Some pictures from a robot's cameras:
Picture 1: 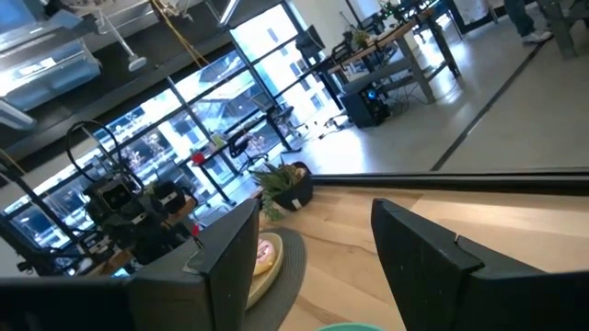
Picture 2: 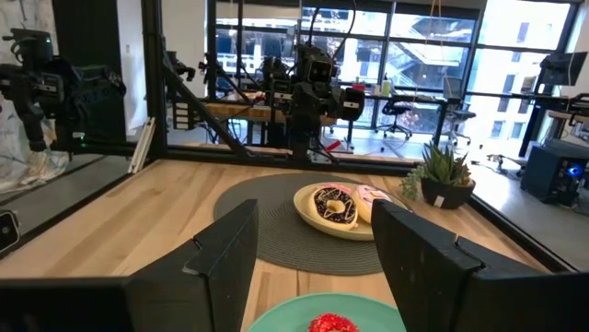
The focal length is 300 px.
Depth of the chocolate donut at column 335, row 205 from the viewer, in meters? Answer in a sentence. From the viewpoint of this photo, the chocolate donut at column 335, row 205 is 0.47 m away.
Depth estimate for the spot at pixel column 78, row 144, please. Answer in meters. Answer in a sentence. The distance from the camera to the spot at pixel column 78, row 144 comes out to 0.70 m.
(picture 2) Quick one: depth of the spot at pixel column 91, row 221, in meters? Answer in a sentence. The spot at pixel column 91, row 221 has a depth from the camera of 0.45 m.
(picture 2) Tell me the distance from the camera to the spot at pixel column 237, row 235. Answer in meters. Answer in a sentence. Along the camera's viewing axis, the spot at pixel column 237, row 235 is 0.08 m out.
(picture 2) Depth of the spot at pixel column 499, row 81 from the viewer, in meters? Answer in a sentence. Relative to the camera, the spot at pixel column 499, row 81 sits at a depth of 4.01 m.
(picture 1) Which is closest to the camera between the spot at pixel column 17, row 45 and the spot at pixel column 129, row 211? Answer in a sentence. Looking at the spot at pixel column 17, row 45 and the spot at pixel column 129, row 211, the camera sits closer to the spot at pixel column 129, row 211.
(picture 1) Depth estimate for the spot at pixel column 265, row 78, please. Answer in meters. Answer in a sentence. The photo places the spot at pixel column 265, row 78 at a depth of 4.67 m.
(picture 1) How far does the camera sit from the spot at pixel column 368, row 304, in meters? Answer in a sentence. The distance from the camera to the spot at pixel column 368, row 304 is 0.33 m.
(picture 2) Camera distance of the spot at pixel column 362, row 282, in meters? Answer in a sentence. Measured from the camera, the spot at pixel column 362, row 282 is 0.37 m away.
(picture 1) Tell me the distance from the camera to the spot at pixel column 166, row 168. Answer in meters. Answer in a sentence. As far as I can tell, the spot at pixel column 166, row 168 is 4.10 m from the camera.
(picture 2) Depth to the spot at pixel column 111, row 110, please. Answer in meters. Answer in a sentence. The photo places the spot at pixel column 111, row 110 at a depth of 0.77 m.
